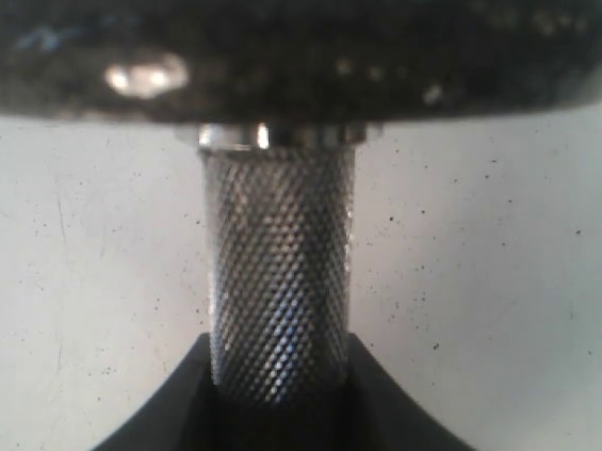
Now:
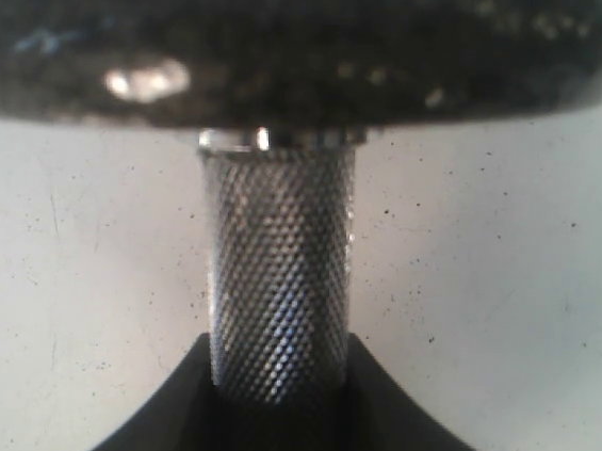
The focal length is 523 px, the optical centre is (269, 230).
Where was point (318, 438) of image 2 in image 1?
moved
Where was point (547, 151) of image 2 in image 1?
[551, 159]
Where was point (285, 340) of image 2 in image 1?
moved
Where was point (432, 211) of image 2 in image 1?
[436, 218]
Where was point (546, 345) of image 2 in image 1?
[550, 353]
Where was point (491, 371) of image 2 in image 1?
[496, 379]
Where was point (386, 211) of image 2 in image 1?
[390, 218]
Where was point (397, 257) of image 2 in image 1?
[402, 264]
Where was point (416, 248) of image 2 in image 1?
[420, 256]
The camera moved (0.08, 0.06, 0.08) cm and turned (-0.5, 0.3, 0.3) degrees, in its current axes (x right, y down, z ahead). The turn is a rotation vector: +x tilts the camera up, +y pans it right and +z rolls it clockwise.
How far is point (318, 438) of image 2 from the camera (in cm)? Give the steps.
Same point in image 1: it moved, so can't triangulate
Depth ≈ 8.9 cm
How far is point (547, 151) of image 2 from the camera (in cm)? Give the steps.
Same point in image 1: (551, 159)
Lens distortion: small
With the camera's turn undone = (551, 159) rotated by (0.5, -0.3, -0.3) degrees = (547, 153)
Shift in y = 153 − 151 = 2 px, too small to triangulate
Depth ≈ 17.1 cm
